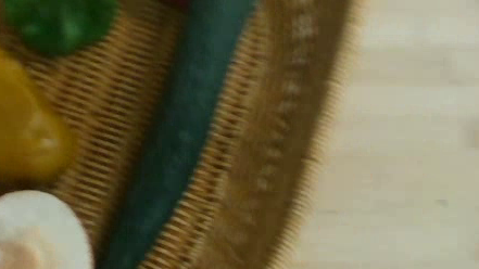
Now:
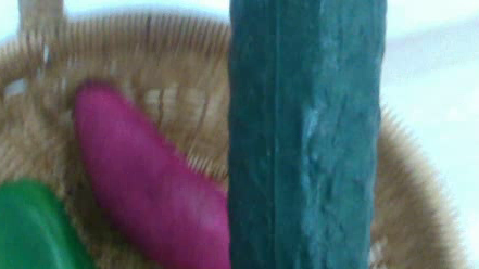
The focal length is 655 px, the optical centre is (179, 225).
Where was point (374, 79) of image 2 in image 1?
out of view
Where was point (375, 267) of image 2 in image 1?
[307, 18]
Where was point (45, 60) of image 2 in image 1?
out of view
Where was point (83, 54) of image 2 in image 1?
out of view
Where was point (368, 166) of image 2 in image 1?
out of view
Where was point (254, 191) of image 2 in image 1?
out of view
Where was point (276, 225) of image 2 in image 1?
out of view
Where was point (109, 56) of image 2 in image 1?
out of view
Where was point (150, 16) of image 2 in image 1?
out of view
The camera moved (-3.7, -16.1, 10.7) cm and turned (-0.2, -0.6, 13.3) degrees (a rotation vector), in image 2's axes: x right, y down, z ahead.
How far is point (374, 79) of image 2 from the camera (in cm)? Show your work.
Match in image 1: out of view, so can't triangulate
Depth by eye ~ 13.0 cm
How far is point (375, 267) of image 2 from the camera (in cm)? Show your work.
Match in image 1: (307, 18)
Lens distortion: small
With the camera's turn undone = (307, 18) rotated by (0.2, 0.6, -13.3) degrees = (263, -10)
Disparity in y = -10 - 267 = -277 px
Pixels from centre = -10 - 225 = -235 px
Depth = (focal length * move down - pixels from centre * move ahead) / disparity = (655 * (-16.1) - (-235) * 10.7) / (-277) = (-10545.5 - (-2514.5)) / (-277) = -8031 / (-277) = 29.0 cm
